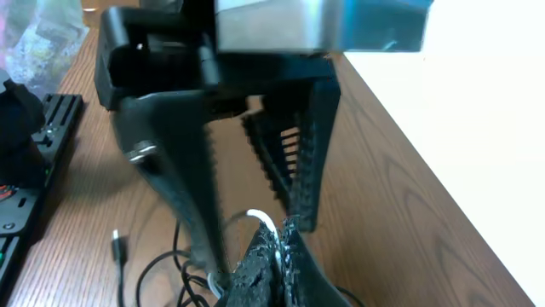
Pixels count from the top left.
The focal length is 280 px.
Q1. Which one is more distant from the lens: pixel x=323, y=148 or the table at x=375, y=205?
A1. table at x=375, y=205

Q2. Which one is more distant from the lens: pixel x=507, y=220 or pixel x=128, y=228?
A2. pixel x=507, y=220

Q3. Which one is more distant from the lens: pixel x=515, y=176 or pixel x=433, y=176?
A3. pixel x=433, y=176

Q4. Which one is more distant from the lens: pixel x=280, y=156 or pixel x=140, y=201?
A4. pixel x=140, y=201

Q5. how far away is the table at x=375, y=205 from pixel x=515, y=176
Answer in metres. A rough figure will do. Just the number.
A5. 0.23

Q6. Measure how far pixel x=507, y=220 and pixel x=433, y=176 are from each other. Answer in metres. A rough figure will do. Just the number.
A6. 0.15

